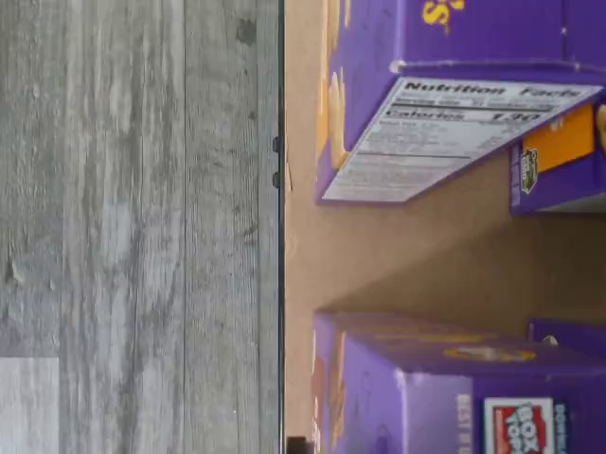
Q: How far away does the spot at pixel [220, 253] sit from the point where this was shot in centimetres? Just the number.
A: 36.6
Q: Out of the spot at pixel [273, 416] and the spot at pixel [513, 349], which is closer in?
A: spot at pixel [513, 349]
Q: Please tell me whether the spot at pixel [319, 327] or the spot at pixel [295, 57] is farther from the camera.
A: spot at pixel [295, 57]
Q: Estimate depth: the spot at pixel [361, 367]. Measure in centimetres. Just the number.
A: 14.1
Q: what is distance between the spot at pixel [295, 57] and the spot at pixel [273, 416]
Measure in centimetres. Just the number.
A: 21.8
